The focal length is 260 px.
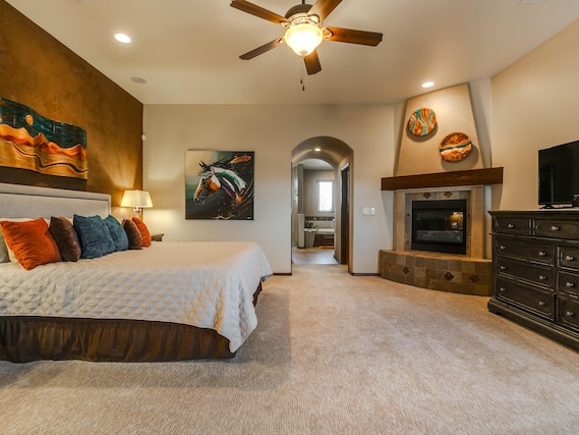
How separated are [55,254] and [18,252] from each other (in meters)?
0.21

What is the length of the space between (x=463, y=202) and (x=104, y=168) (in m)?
5.20

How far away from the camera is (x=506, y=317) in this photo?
2728mm

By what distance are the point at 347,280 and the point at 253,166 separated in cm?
249

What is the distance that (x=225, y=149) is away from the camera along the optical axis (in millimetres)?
4475

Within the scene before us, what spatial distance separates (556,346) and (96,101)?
555 centimetres

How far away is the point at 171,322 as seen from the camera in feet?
6.03

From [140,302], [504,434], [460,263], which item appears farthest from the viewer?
[460,263]

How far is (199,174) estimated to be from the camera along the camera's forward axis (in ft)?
14.5

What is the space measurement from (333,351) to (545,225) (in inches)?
87.0

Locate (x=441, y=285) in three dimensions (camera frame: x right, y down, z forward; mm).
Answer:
(2153, 969, 3676)

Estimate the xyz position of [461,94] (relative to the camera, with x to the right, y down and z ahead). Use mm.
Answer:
(2522, -1810, 3799)

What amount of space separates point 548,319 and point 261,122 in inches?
172

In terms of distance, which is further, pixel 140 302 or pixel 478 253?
pixel 478 253

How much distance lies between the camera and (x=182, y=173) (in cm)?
447

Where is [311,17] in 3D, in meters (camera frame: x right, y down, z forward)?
(0.16, -1.48, 1.90)

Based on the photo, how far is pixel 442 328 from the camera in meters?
2.46

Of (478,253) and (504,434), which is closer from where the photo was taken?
(504,434)

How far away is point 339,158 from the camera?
5728 millimetres

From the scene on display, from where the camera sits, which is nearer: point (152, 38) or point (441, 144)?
point (152, 38)

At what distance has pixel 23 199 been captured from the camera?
2286 millimetres

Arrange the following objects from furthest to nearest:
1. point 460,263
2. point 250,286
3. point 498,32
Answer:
point 460,263 > point 498,32 > point 250,286

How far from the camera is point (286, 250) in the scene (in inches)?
178
